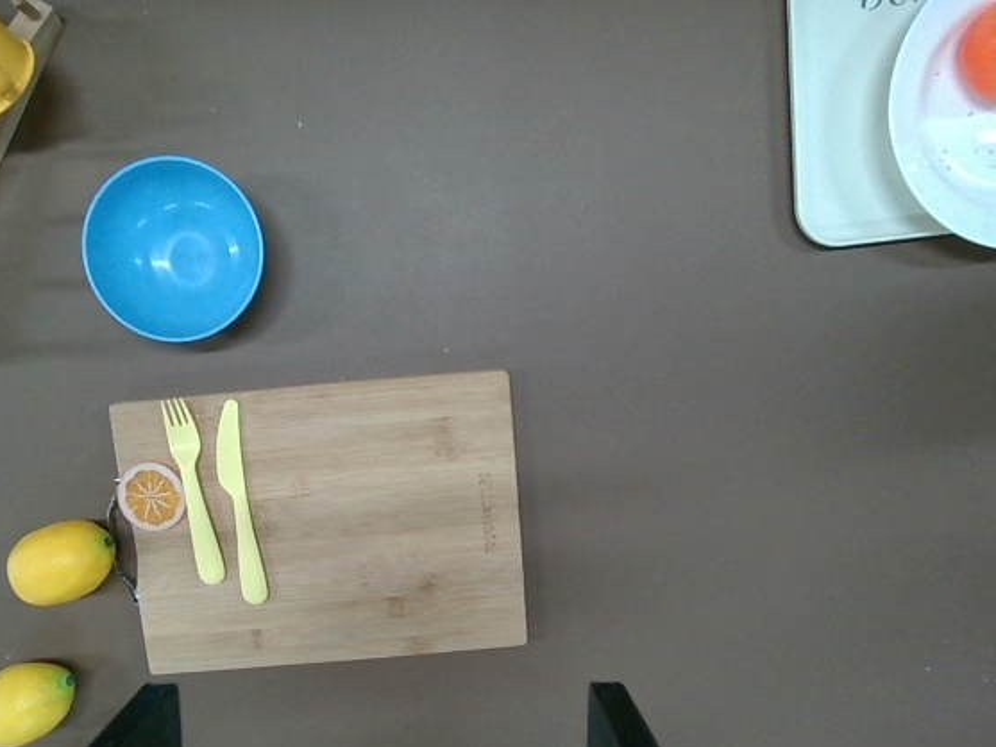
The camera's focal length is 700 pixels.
The plate at (943, 129) sits 0.557 m from the camera.
The true width of the orange at (151, 495) is 0.054 m.
From the lens, the orange at (151, 495) is about 0.574 m away.
Side to side, the width of the wooden cutting board is about 0.324 m.
The z-distance from the camera to the wooden cutting board is 0.578 m.
